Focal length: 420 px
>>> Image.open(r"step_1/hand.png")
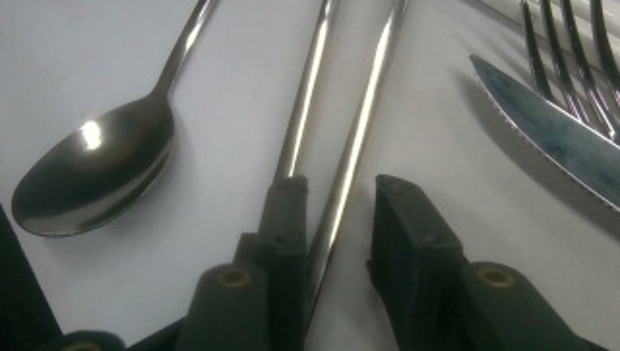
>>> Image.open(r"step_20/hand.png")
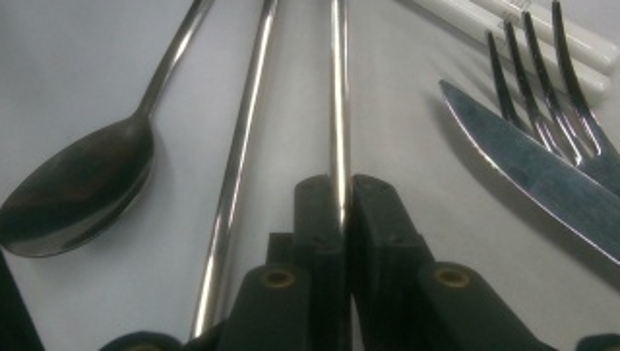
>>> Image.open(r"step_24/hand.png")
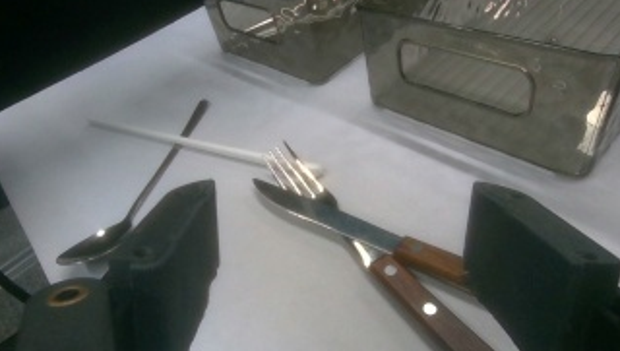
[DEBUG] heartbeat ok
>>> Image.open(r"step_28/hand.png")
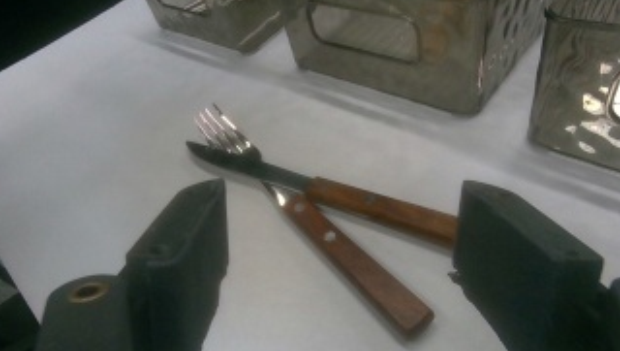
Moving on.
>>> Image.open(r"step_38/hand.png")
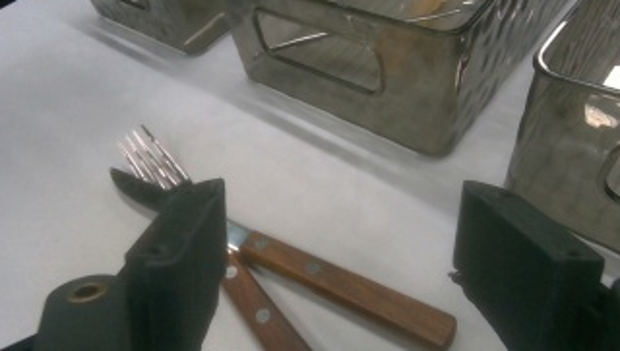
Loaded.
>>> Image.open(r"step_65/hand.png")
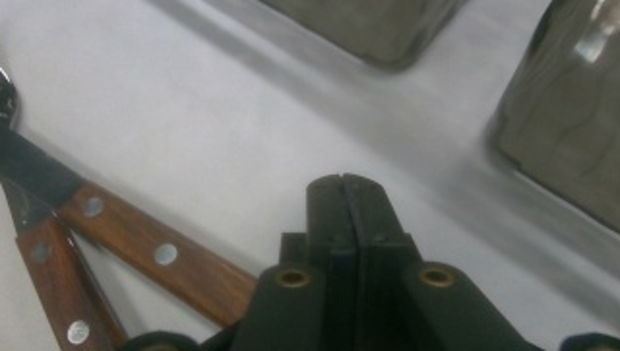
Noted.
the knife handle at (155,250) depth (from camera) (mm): 112
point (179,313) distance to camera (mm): 115
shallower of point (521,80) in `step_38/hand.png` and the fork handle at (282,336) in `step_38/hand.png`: fork handle at (282,336) in `step_38/hand.png`
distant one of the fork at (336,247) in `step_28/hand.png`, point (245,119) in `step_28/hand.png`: point (245,119) in `step_28/hand.png`
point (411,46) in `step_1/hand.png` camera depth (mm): 127
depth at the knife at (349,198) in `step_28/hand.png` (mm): 223
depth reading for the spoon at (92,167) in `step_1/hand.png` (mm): 114
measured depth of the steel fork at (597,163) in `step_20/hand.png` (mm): 112
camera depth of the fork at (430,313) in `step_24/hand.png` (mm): 184
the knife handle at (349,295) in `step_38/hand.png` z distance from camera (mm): 173
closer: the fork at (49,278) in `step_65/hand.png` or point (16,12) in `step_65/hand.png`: fork at (49,278) in `step_65/hand.png`
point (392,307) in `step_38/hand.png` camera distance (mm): 167
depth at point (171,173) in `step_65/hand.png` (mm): 133
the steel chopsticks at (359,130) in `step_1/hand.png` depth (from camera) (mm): 121
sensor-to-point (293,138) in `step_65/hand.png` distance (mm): 134
